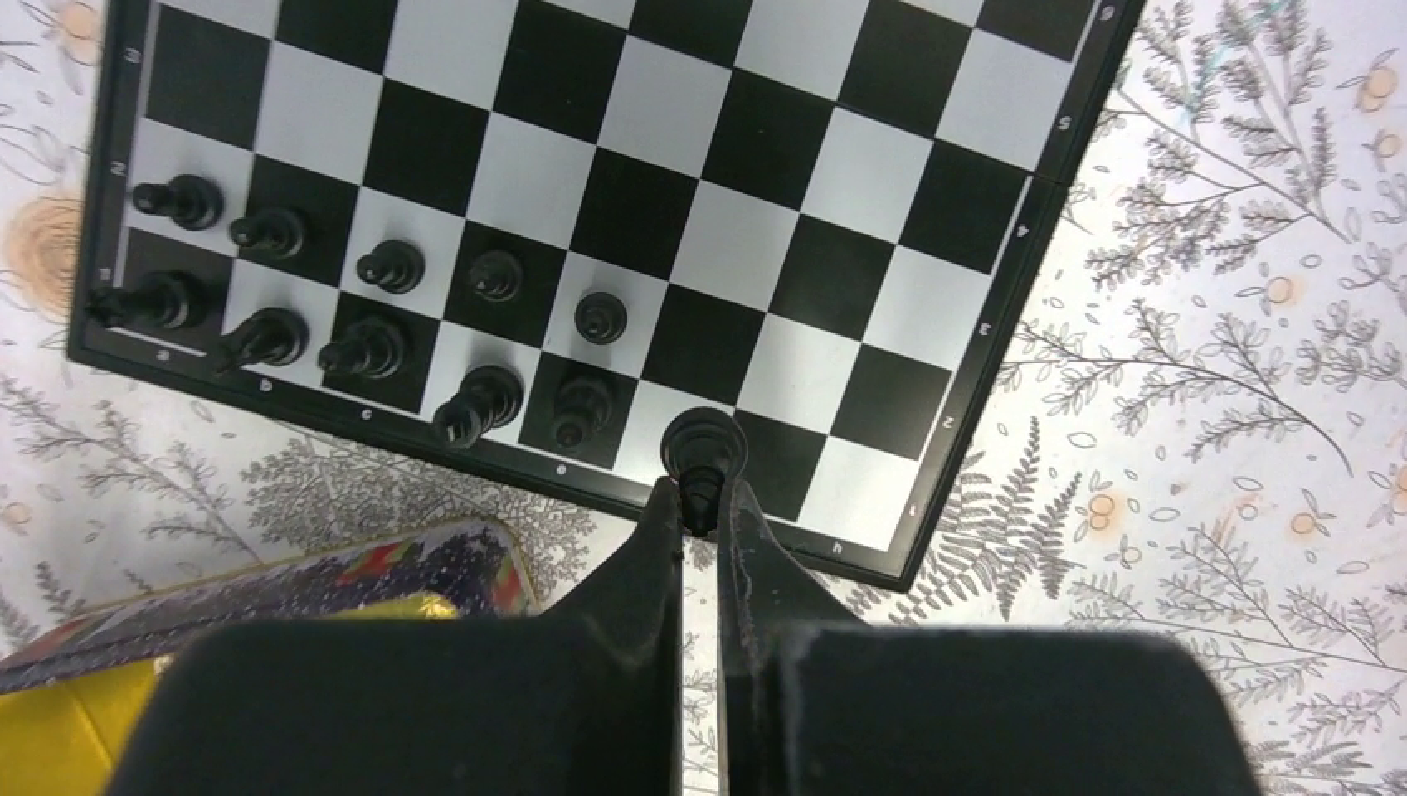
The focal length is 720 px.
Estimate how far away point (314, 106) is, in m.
0.205
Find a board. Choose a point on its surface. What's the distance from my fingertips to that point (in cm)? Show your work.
Where the fingertips would meet: at (706, 494), depth ~ 14.9 cm
Board: at (778, 166), depth ~ 21.3 cm
Ahead = object depth - fingertip depth = 21.3 - 14.9 = 6.4 cm
Right of the fingertips ~ 2.1 cm
Down from the fingertips ~ -9.0 cm
Total distance = sqrt(ahead**2 + right**2 + down**2) = sqrt(6.4**2 + 2.1**2 + (-9.0)**2) = 11.2 cm
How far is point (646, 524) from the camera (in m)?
0.112
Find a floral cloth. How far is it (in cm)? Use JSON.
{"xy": [1180, 501], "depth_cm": 26.2}
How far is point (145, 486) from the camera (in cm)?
24.6
